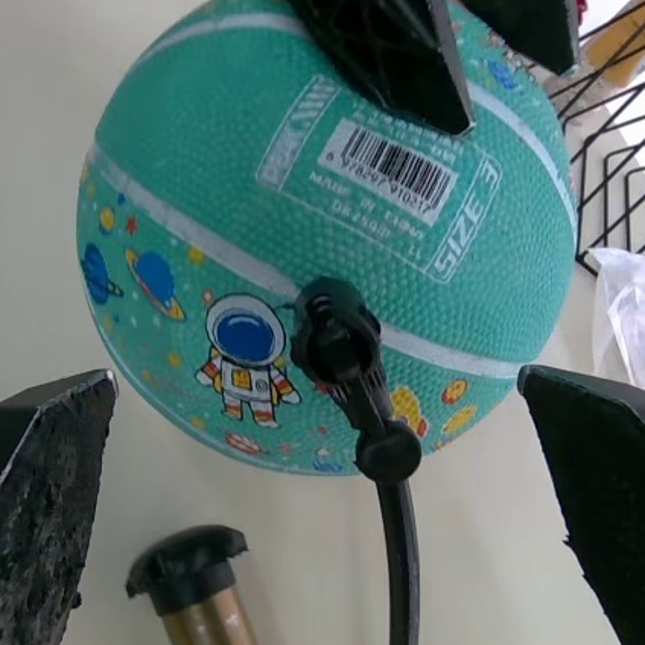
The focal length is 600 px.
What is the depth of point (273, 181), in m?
0.135
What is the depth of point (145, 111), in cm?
15.4
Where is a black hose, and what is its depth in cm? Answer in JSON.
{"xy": [394, 495], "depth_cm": 13.7}
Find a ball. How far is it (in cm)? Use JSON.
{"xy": [247, 178], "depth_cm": 13.6}
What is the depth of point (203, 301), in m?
0.147
